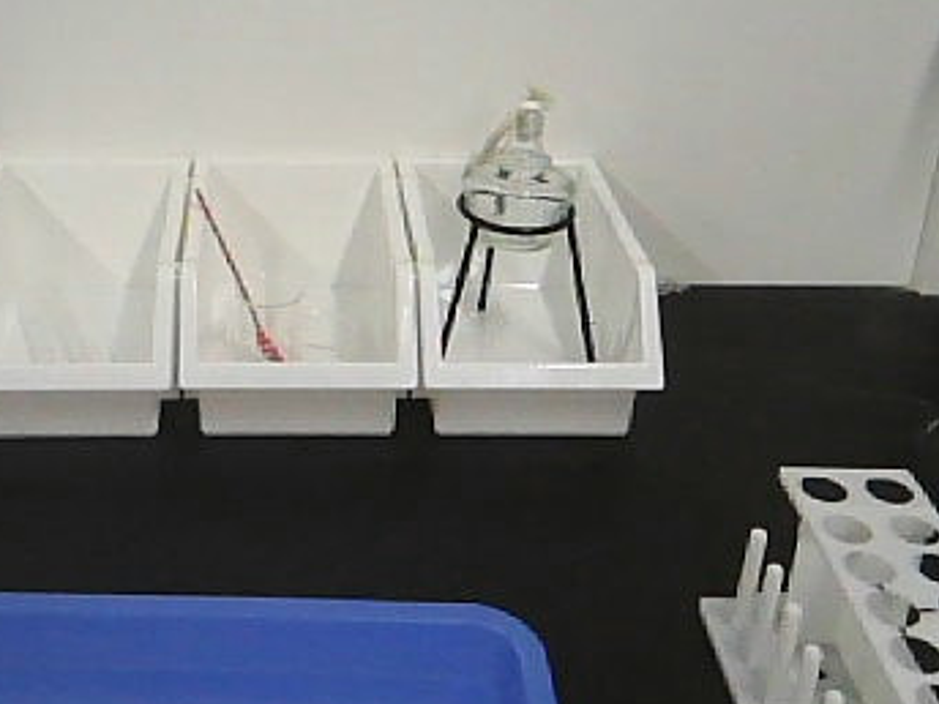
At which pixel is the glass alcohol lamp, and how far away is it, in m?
(514, 186), 0.930 m
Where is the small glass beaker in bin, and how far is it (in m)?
(277, 320), 0.998 m
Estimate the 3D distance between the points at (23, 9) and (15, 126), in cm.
9.4
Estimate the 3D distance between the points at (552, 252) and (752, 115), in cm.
18.4
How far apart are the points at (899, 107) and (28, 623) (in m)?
0.754
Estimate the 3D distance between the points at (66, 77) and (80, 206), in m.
0.101
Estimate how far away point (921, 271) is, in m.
1.078
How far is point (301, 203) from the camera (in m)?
1.050
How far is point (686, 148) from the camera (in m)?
1.041
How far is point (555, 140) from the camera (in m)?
1.039
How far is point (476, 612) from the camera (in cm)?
71.1
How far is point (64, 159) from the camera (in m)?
1.041
